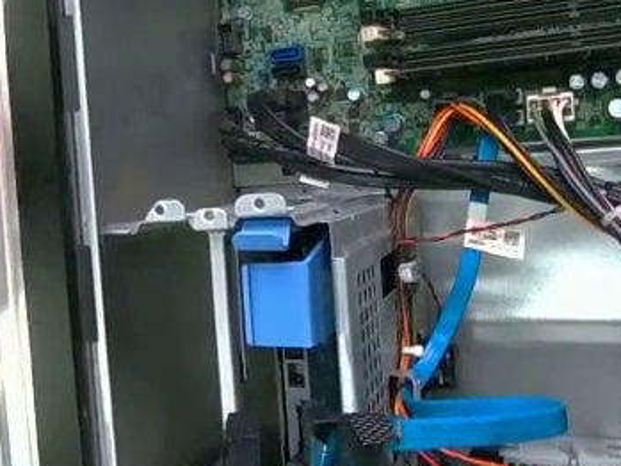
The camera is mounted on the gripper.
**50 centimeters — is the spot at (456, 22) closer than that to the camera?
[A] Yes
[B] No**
[A] Yes

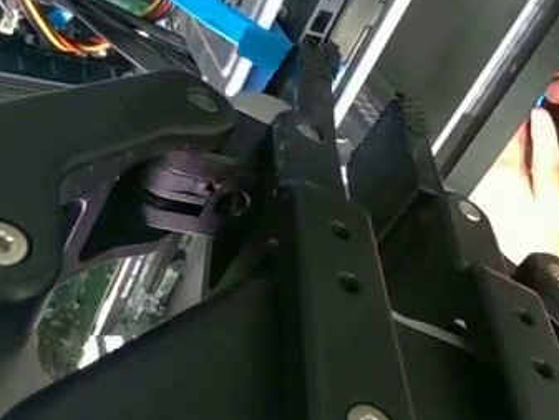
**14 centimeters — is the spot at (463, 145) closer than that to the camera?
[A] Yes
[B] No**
[B] No

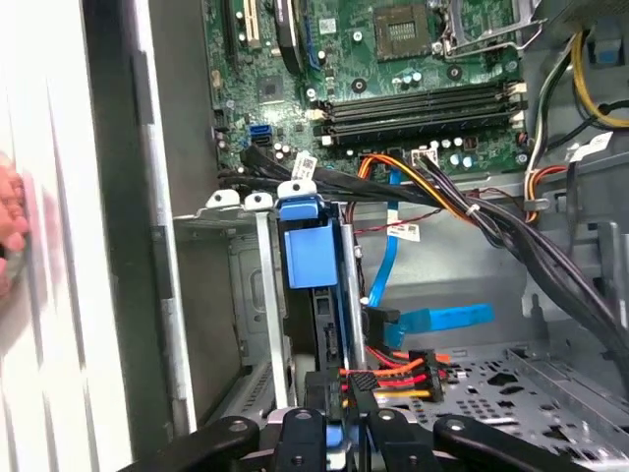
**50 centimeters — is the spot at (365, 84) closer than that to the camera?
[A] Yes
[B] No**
[A] Yes

